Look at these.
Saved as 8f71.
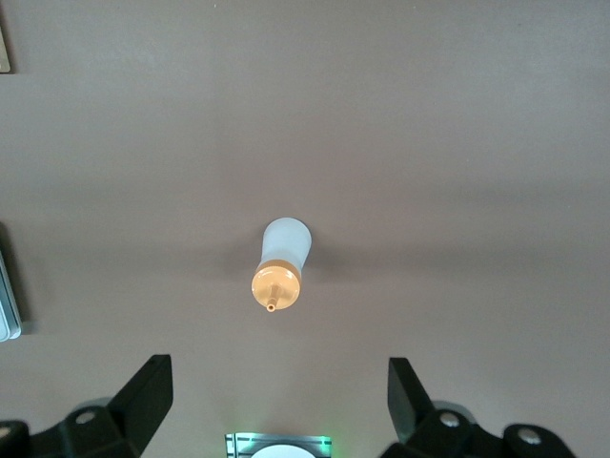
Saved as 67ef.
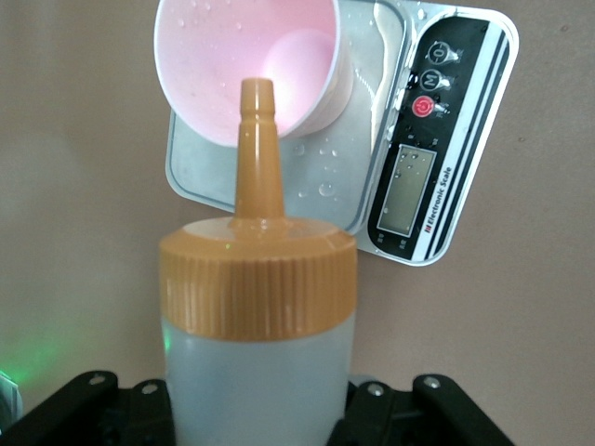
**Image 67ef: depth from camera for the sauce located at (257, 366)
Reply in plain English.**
77 millimetres or so.

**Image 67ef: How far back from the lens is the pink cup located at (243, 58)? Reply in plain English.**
Roughly 186 millimetres.

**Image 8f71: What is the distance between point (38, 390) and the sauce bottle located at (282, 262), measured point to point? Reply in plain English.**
Estimated: 579 millimetres.

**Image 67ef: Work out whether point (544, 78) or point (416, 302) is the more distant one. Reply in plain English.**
My answer is point (416, 302).

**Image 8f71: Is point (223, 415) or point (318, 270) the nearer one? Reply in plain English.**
Point (318, 270) is nearer the lens.

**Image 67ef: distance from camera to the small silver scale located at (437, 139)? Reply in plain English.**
Roughly 209 millimetres.

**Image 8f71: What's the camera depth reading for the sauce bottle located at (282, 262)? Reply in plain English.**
410 millimetres.

